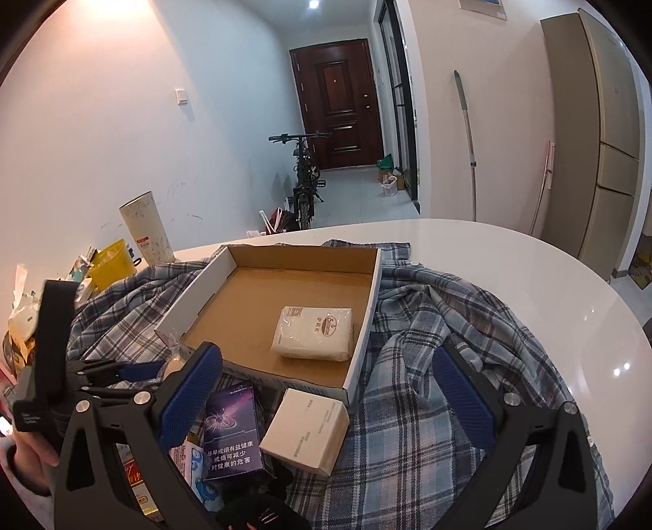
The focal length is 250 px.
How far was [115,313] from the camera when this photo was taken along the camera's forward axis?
11.92 inches

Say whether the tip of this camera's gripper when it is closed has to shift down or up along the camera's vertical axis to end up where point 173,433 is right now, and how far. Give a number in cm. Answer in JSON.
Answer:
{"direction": "down", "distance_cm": 1.7}

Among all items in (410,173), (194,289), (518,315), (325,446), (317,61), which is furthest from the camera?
(317,61)

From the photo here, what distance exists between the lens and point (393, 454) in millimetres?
145

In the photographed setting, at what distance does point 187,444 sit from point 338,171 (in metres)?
4.05

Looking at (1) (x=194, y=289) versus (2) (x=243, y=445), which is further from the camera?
(1) (x=194, y=289)

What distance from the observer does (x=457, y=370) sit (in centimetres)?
8.1

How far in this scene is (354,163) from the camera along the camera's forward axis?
12.457 ft

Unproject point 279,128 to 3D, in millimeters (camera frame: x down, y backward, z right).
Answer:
(-1618, -2463, -511)

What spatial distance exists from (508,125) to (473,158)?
0.36 m

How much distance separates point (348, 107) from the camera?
10.709 feet

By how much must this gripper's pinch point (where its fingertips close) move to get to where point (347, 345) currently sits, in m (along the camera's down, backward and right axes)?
(0.031, -0.095, 0.020)

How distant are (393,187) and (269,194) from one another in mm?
1356

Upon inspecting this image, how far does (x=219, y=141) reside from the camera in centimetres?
134.7

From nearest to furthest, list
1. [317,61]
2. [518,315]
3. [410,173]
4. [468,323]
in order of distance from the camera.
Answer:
[468,323], [518,315], [410,173], [317,61]

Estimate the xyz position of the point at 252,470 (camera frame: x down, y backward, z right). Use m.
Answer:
(0.129, -0.121, -0.048)

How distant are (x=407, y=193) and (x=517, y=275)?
255.4cm

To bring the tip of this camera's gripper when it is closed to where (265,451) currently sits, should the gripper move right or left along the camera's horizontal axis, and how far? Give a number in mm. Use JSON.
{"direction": "left", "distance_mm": 40}

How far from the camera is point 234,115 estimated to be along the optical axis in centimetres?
150.1

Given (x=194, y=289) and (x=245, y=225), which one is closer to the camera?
(x=194, y=289)

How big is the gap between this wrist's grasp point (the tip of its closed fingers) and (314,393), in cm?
8.3

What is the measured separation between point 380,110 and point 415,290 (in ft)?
12.79

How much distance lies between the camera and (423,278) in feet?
0.90

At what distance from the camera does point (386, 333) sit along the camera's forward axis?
0.25 m

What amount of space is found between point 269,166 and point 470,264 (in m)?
2.24

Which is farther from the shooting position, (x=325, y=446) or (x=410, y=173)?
(x=410, y=173)

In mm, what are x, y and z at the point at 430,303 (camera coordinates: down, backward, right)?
(32, -241, 108)
